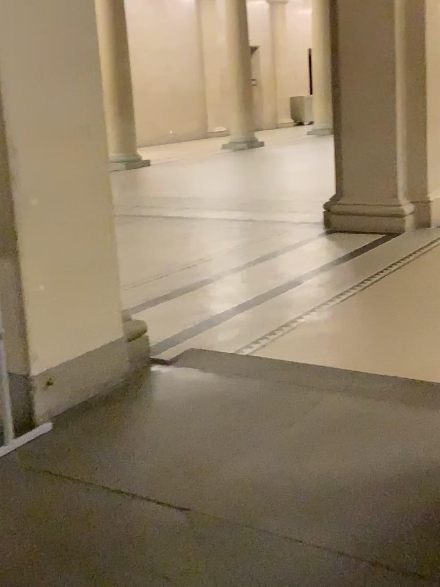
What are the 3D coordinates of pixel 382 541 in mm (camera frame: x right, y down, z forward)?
(457, 695, 2333)

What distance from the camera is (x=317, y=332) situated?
13.7 feet

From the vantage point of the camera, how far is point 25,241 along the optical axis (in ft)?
10.3

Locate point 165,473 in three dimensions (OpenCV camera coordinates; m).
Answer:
(-0.19, 0.61, 2.84)

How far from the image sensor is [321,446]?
295 cm

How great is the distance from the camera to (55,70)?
10.4 ft

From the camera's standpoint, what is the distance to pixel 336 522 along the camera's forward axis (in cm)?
245

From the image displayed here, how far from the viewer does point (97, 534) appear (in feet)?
8.10

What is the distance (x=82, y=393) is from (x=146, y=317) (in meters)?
1.07

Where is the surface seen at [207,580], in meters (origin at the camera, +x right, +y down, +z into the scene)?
(-0.03, 0.75, 2.22)

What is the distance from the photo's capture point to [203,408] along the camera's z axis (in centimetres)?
336

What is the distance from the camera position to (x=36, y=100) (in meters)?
3.11

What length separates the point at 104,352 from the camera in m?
3.57
